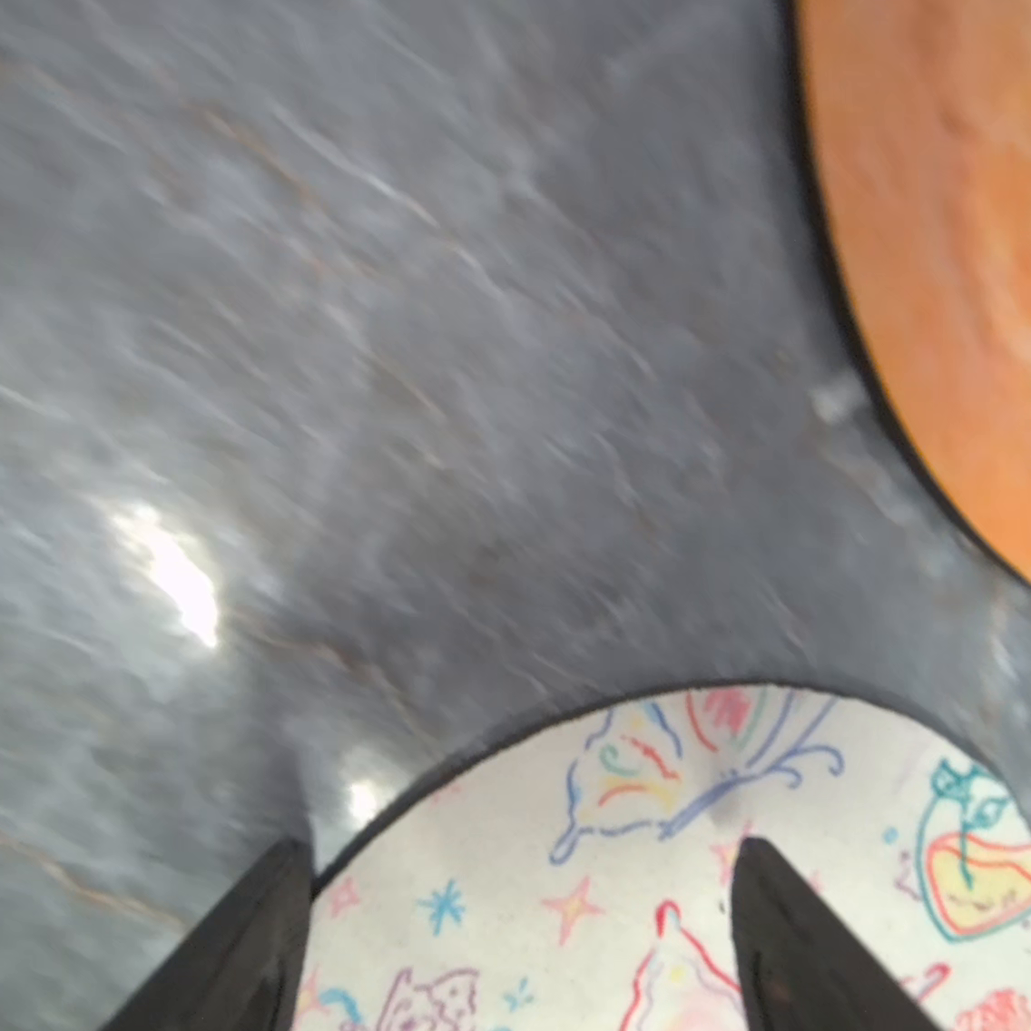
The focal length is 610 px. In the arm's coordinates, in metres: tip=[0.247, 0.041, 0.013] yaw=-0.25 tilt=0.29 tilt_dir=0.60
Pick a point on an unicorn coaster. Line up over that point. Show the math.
Unicorn coaster: pixel (518, 950)
Where the gripper would land: (496, 858)
Offset right in the picture ≈ 0.003 m
Offset up in the picture ≈ -0.018 m
Picture right, in the arm's axes = (cos(yaw), sin(yaw)) = (cos(-0.25), sin(-0.25)) = (0.969, -0.247)
Picture up, in the arm's axes = (-sin(yaw), cos(yaw)) = (0.247, 0.969)
Move = offset right * picture right + offset up * picture up = 0.003 * (0.969, -0.247) + (-0.018) * (0.247, 0.969) = (-0.002, -0.018) m
Target = tip + move = (0.247, 0.041) + (-0.002, -0.018) = (0.245, 0.023) m
Distance to move = sqrt((-0.002)^2 + (-0.018)^2) = 0.018 m
Lined up before the move (within 0.02 m)? 0.018 < 0.02, so yes
